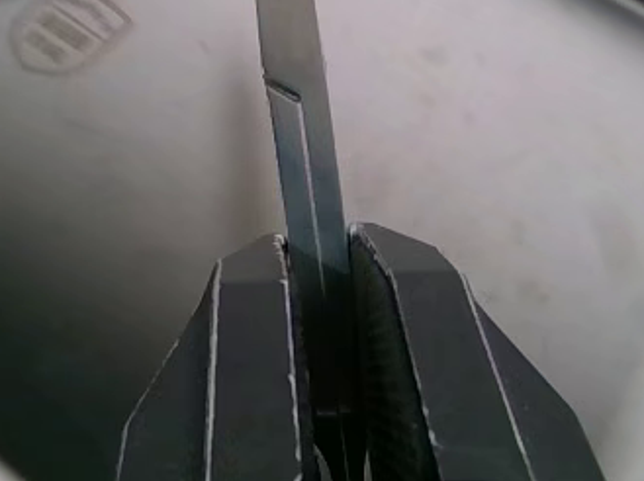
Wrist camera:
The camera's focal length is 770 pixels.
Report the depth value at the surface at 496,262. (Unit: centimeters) 14.2 cm
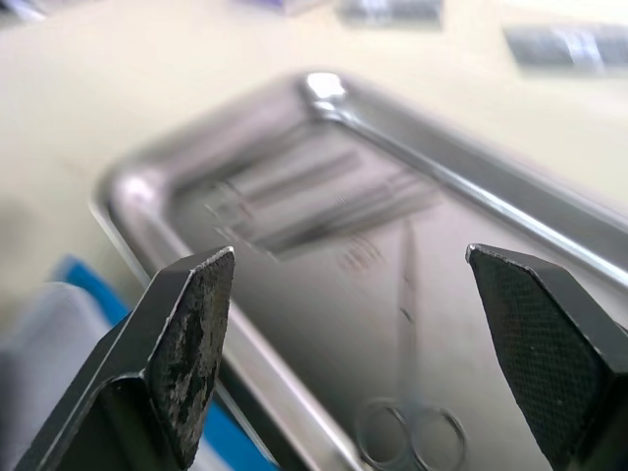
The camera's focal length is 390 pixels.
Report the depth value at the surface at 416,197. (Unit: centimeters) 23.6 cm
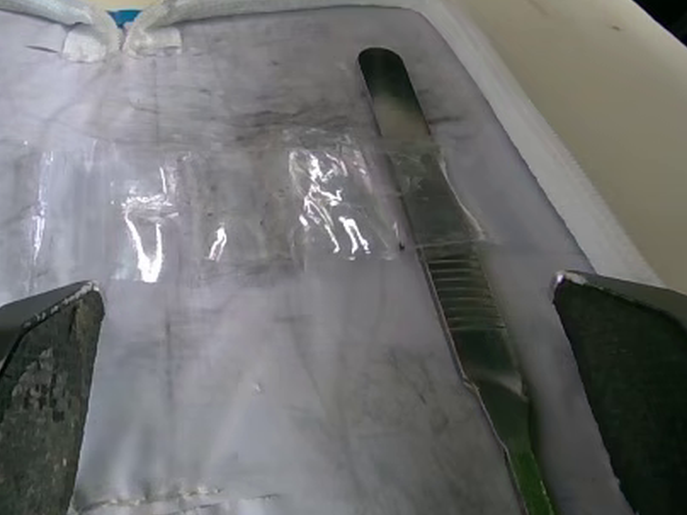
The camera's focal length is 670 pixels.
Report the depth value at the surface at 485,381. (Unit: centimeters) 10.7 cm
